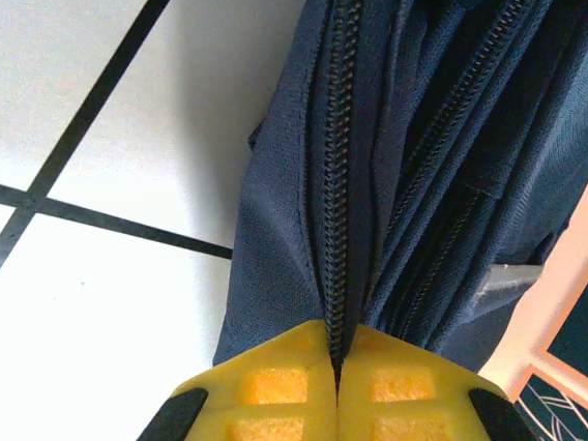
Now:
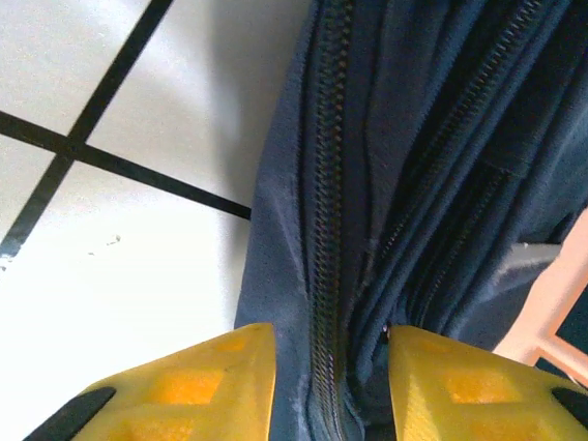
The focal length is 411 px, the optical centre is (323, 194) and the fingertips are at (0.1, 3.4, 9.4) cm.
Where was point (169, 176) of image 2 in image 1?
[133, 221]
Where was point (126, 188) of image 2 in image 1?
[91, 235]
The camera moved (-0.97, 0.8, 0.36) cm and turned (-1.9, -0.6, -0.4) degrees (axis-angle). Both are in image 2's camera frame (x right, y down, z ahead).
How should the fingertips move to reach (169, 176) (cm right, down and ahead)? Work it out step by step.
Match in image 1: (133, 221)
Lens distortion: small
With the camera's turn undone = (133, 221) rotated by (1.9, 0.6, 0.4) degrees = (138, 206)
Disparity in x = 138 - 169 = -31 px
Pixels from centre = 138 - 323 = -185 px
Depth = (focal length * move right - pixels from centre * move ahead) / disparity = (411 * (-0.97) - (-185) * 0.36) / (-31) = (-398.67 - (-66.6)) / (-31) = -332.07 / (-31) = 10.7 cm
Right of the camera = (x - centre x) * depth / focal length = (169 - 323) * 10.7 / 411 = -4.0 cm
Down from the camera = (y - centre y) * depth / focal length = (176 - 194) * 10.7 / 411 = -0.5 cm
Offset = (right, down, depth) - fingertips = (-4.0, -0.5, 10.7) - (0.1, 3.4, 9.4) = (-4.1, -3.9, 1.3) cm
Between the fingers? no
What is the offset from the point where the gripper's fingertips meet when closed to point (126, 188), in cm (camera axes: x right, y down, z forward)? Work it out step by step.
Match in image 1: (91, 235)
Lens distortion: small
With the camera's turn undone = (91, 235) rotated by (1.9, 0.6, 0.4) degrees = (97, 219)
Disparity in y = 219 - 188 = 31 px
Pixels from centre = 219 - 194 = 25 px
Depth = (focal length * move down - pixels from centre * move ahead) / disparity = (411 * 0.8 - 25 * 0.36) / 31 = (328.8 - 9) / 31 = 319.8 / 31 = 10.3 cm
Right of the camera = (x - centre x) * depth / focal length = (126 - 323) * 10.3 / 411 = -4.9 cm
Down from the camera = (y - centre y) * depth / focal length = (188 - 194) * 10.3 / 411 = -0.2 cm
Offset = (right, down, depth) - fingertips = (-4.9, -0.2, 10.3) - (0.1, 3.4, 9.4) = (-5.0, -3.6, 0.9) cm
Between the fingers? no
